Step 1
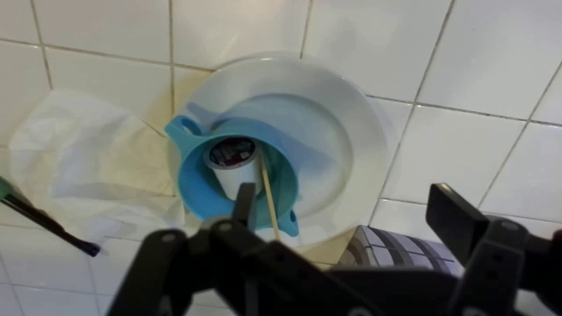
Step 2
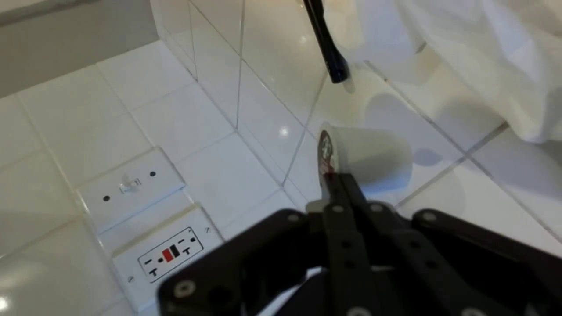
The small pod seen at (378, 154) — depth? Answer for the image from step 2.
17.5 centimetres.
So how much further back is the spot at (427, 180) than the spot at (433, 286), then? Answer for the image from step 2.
14.4 centimetres.
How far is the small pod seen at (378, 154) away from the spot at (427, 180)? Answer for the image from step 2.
6.9 centimetres.
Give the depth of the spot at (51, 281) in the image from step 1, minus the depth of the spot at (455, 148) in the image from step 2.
24.0 centimetres.
